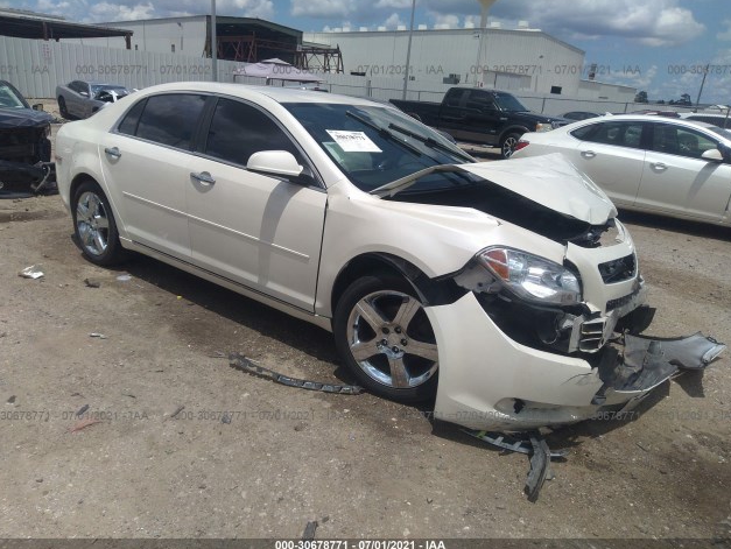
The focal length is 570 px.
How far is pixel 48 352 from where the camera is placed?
3.69 m

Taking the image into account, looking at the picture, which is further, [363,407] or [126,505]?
[363,407]

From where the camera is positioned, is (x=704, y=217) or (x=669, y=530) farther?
(x=704, y=217)

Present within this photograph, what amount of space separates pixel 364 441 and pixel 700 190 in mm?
7027

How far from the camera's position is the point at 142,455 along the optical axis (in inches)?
109

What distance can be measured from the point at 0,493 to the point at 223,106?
109 inches

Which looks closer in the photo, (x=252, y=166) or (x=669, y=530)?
(x=669, y=530)

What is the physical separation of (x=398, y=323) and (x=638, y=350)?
4.84ft

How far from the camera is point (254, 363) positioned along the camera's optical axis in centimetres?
371

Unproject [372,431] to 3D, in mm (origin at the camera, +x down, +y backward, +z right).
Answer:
(835, -3036, 37)

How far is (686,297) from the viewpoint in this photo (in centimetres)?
553

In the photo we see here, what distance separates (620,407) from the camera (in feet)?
10.3

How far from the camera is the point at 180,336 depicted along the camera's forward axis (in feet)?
13.3

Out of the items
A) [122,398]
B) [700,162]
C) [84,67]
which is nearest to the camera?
[122,398]

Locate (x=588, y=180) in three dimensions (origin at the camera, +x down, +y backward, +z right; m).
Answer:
(-0.65, -3.97, 1.54)

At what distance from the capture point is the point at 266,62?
29.1 metres

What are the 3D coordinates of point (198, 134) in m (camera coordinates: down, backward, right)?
(-1.02, -4.16, -1.22)

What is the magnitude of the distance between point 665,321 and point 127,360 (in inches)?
166

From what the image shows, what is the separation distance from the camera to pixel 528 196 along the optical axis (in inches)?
123

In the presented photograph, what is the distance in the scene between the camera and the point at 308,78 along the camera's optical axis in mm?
28309

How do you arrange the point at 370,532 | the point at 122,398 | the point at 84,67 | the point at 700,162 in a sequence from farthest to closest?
the point at 84,67 → the point at 700,162 → the point at 122,398 → the point at 370,532

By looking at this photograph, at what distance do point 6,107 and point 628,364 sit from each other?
897 cm

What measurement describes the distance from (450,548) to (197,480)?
1165mm
